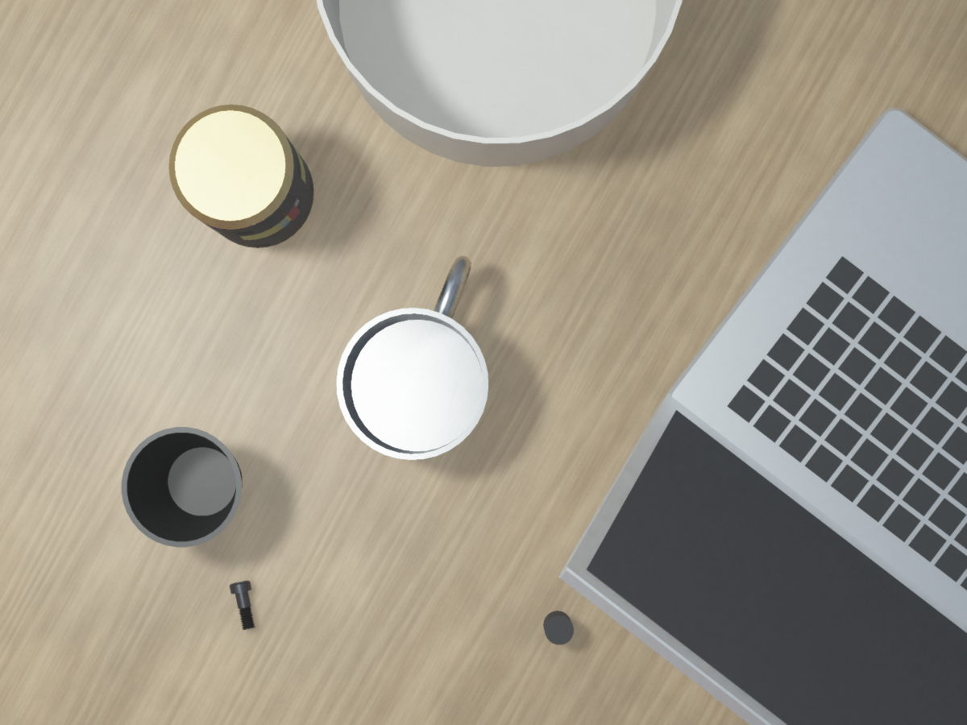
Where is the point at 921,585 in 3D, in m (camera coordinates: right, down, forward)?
(0.255, 0.130, 1.059)

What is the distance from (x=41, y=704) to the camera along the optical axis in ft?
3.509

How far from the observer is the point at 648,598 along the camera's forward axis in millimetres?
910

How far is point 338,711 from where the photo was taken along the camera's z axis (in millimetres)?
1069

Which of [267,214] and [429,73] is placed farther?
[429,73]

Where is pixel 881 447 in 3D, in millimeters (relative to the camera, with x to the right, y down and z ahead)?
(233, 50, 1061)

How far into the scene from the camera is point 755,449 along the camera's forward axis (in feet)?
3.482

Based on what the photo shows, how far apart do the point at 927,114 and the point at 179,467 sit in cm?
48.9

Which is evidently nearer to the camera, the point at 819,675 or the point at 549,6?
the point at 819,675

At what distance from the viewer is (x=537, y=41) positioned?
1075 mm

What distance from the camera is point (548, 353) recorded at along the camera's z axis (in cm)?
107.5

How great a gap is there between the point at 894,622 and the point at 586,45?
0.378 m

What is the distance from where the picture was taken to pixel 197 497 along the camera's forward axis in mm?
1069

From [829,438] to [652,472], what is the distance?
0.426 ft

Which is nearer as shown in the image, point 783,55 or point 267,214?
point 267,214

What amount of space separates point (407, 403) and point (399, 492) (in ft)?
0.173

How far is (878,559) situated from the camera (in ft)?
3.467

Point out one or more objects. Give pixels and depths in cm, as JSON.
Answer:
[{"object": "can", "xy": [241, 176], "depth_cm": 95.5}, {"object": "bolt", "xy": [243, 602], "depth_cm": 106.1}]
